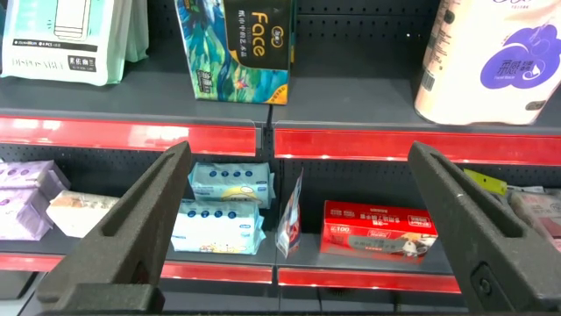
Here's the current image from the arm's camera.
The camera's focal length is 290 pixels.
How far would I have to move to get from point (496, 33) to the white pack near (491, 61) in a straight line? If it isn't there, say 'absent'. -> 3.0 cm
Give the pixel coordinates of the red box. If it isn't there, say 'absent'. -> (381, 233)
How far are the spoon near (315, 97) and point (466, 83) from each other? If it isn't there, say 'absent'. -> absent
